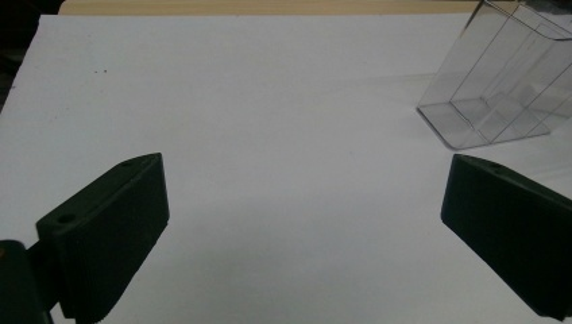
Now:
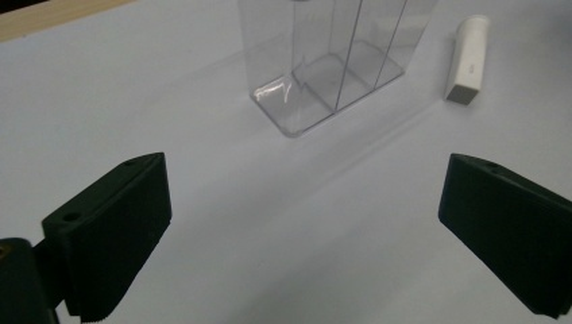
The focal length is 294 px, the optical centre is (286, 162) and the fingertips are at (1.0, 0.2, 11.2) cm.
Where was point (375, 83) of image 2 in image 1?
[527, 133]
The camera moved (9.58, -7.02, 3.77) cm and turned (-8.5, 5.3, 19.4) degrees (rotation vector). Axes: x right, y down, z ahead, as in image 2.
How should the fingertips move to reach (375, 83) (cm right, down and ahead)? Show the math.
Match in image 1: (527, 133)
Lens distortion: small
Without the rotation = (527, 133) rotated by (8.5, -5.3, -19.4) degrees = (465, 19)
Disparity in x = 465 - 375 = 90 px
Pixels from centre = 465 - 286 = 179 px
Depth = (focal length × move right - pixels from centre × move ahead) / disparity = (294 × 9.58 - 179 × 3.77) / 90 = (2816.52 - 674.83) / 90 = 2141.69 / 90 = 23.8 cm
Right of the camera = (x - centre x) × depth / focal length = (375 - 286) × 23.8 / 294 = 7.2 cm
Down from the camera = (y - centre y) × depth / focal length = (83 - 162) × 23.8 / 294 = -6.4 cm
Offset = (right, down, depth) - fingertips = (7.2, -6.4, 23.8) - (1.0, 0.2, 11.2) = (6.2, -6.6, 12.6) cm
Would the fingertips close on that exact spot? no
